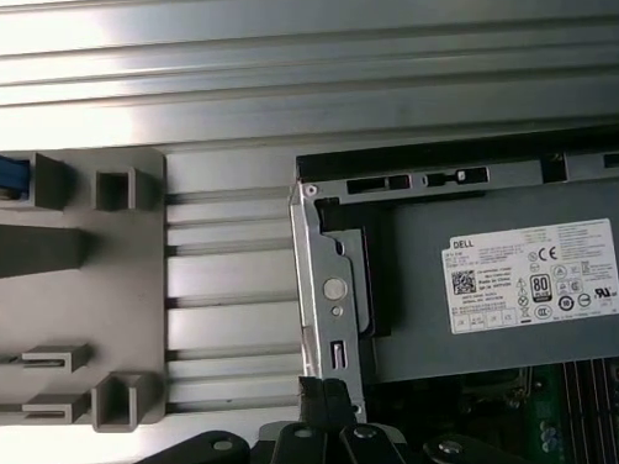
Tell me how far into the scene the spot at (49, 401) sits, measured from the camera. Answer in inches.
roughly 13.4 in
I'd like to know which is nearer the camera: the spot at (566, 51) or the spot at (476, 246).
the spot at (476, 246)
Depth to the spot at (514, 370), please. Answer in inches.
roughly 14.1 in
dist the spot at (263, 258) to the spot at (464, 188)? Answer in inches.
roughly 7.7 in
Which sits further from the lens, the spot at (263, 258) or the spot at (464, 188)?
the spot at (263, 258)
